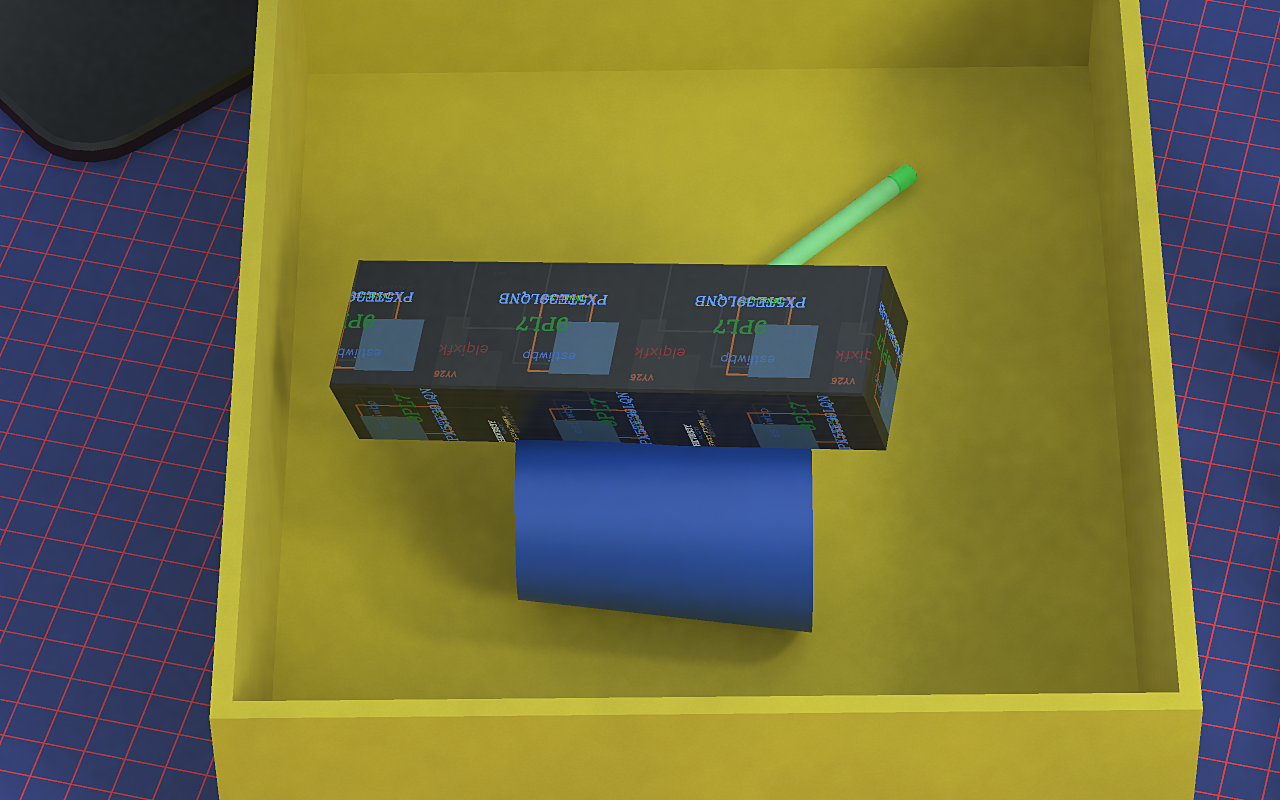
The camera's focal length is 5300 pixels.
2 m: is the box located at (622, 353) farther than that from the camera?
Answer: no
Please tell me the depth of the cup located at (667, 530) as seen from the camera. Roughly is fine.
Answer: 1.7 m
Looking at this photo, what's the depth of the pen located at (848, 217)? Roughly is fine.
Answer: 1.9 m
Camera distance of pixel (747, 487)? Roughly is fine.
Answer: 1.7 m
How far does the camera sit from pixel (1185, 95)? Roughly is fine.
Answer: 1.9 m
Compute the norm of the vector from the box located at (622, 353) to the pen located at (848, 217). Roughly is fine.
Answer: 0.2 m
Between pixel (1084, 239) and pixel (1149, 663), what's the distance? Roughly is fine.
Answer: 0.2 m
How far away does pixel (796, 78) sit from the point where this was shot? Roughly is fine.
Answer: 1.9 m
